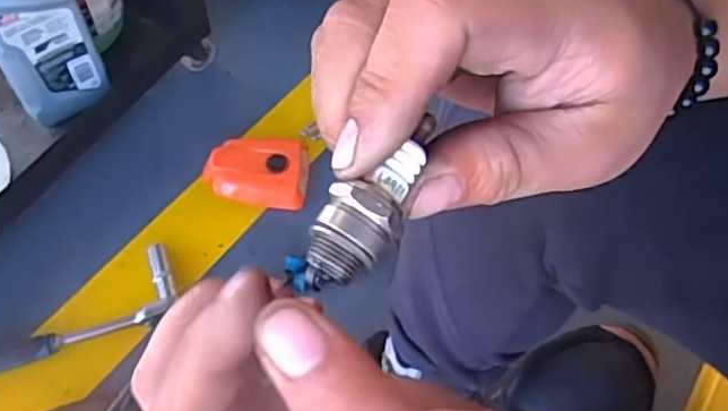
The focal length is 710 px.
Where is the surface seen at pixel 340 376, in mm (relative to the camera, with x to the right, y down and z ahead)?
(-5, 38, 158)

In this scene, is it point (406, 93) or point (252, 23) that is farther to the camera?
point (252, 23)

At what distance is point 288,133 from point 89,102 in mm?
260

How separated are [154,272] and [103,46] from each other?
12.51 inches

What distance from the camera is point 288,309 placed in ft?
0.534

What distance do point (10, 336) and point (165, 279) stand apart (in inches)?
8.07

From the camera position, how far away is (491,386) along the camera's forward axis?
68.9 centimetres

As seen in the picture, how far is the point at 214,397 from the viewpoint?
17.8 centimetres

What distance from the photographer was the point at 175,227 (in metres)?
0.855

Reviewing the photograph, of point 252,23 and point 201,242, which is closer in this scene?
point 201,242

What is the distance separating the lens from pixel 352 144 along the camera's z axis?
17.1 centimetres

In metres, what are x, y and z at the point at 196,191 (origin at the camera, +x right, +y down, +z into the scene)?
(-0.212, -0.017, 0.888)

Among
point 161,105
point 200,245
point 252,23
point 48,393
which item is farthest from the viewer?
point 252,23

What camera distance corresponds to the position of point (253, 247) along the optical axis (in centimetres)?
87.1

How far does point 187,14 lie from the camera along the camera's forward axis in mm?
974

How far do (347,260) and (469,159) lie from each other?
0.043 m

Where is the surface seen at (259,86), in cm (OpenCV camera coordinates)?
(-15.2, -17.2, 101.6)

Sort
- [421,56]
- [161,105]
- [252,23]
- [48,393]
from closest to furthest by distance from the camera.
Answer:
[421,56] → [48,393] → [161,105] → [252,23]

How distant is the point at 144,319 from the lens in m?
0.782

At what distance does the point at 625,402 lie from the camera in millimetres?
588

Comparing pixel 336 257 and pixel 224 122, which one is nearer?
pixel 336 257

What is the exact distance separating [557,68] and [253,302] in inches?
3.88

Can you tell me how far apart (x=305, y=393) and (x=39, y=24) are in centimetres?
74.8
